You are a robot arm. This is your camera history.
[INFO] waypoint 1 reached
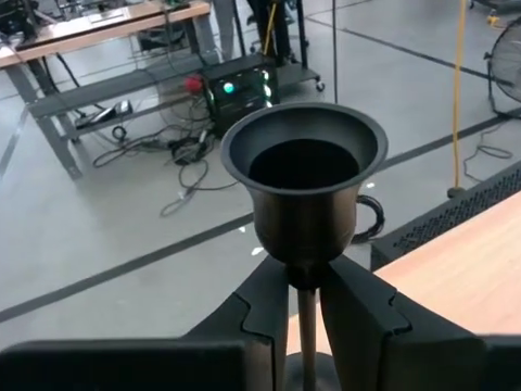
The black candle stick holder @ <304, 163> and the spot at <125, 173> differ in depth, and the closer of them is the black candle stick holder @ <304, 163>.
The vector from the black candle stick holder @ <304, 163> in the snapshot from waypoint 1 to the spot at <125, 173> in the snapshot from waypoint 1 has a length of 2.45 m.
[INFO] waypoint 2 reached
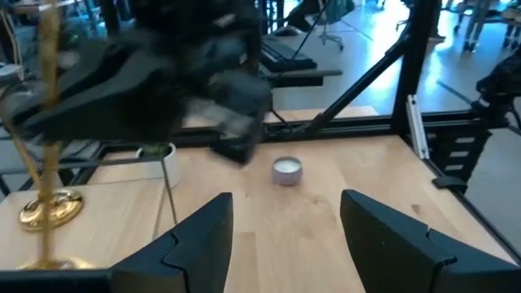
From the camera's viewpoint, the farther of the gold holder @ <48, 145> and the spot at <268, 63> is the spot at <268, 63>.
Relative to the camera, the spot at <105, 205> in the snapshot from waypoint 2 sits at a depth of 0.36 m.
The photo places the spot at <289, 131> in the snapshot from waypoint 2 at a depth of 0.76 m.
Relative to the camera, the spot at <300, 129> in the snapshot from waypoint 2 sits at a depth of 0.76 m.
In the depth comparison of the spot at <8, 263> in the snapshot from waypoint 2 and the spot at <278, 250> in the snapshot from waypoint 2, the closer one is the spot at <8, 263> in the snapshot from waypoint 2.
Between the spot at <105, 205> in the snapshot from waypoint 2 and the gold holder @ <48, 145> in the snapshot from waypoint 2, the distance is 0.22 m.
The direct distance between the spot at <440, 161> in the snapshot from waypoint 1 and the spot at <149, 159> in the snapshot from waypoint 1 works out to 1.84 m.
